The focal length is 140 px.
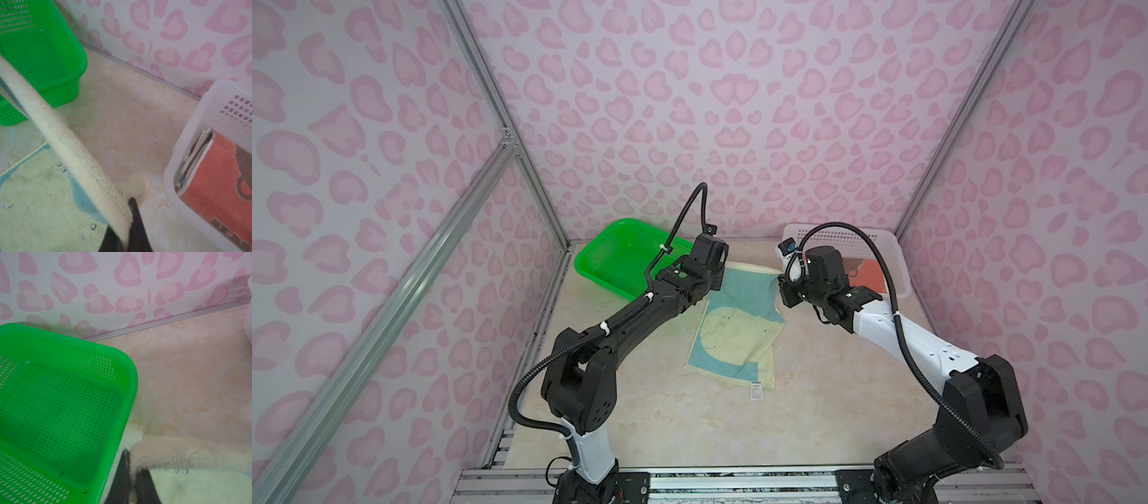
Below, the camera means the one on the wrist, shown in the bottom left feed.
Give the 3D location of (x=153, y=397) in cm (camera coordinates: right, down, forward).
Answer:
(6.1, 4.1, 30.6)

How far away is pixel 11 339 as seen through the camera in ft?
1.124

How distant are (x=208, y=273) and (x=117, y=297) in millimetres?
219

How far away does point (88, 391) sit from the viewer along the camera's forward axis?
13.12 inches

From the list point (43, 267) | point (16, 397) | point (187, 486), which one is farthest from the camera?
point (16, 397)

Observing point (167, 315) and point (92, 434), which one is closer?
point (92, 434)

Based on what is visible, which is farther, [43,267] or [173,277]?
[173,277]

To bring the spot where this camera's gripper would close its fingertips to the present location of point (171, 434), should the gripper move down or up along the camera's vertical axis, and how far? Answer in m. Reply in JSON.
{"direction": "down", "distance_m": 0.051}

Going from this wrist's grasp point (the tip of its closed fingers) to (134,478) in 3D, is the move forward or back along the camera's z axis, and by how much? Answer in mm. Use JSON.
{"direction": "back", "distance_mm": 24}

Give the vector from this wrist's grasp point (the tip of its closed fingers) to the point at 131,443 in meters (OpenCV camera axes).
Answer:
(0.007, 0.070, 0.183)

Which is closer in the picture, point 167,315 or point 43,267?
point 43,267

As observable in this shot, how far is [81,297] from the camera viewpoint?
1.086 ft

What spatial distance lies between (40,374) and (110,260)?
0.980ft

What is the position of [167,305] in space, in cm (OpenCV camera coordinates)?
(11.2, -18.4, 37.7)

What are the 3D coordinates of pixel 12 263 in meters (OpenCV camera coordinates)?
(-0.204, -0.194, 0.264)

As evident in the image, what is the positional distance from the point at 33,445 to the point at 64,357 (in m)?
0.187

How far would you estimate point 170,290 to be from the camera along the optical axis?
0.344 metres

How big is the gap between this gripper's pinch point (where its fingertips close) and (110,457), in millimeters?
106

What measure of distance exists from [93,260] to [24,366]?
0.995 ft

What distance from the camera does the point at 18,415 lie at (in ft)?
1.120

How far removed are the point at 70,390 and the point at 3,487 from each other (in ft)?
0.603

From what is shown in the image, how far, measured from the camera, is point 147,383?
323 mm

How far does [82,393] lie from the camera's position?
33.4 centimetres

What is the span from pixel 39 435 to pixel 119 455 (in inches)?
7.10

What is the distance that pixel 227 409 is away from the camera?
271 mm

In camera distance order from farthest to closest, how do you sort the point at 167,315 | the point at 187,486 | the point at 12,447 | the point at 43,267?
the point at 167,315, the point at 12,447, the point at 43,267, the point at 187,486

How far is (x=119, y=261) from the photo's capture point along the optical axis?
11.11 inches
